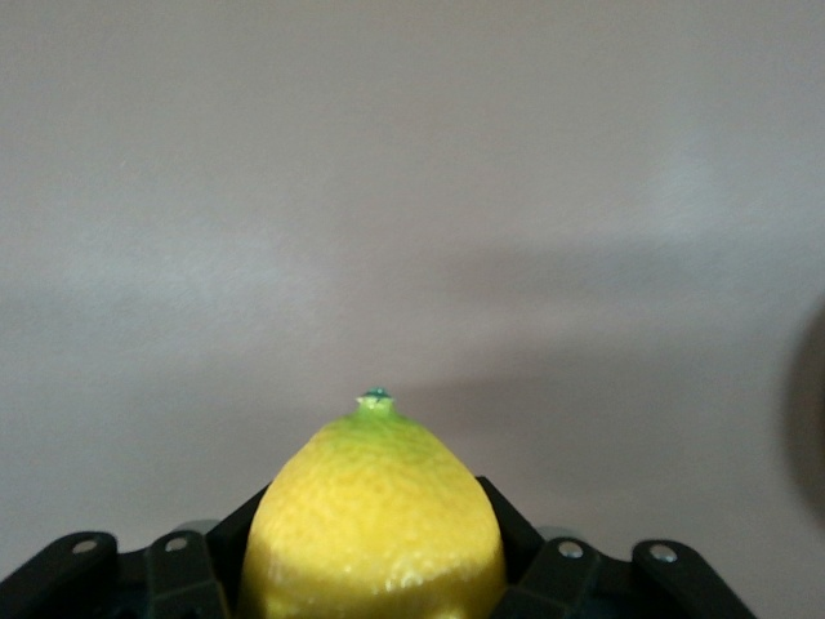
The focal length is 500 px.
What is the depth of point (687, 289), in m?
0.278
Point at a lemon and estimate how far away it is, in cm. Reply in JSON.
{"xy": [377, 528], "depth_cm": 9.8}
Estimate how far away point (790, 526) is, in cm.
28.9
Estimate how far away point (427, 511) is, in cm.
10.5
